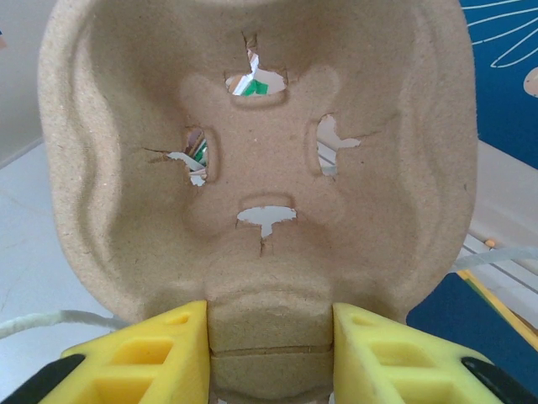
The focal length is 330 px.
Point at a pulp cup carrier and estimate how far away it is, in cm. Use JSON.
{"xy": [261, 151], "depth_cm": 12.3}
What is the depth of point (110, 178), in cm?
8.5
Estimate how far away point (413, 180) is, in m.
0.086
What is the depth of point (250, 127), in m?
0.121
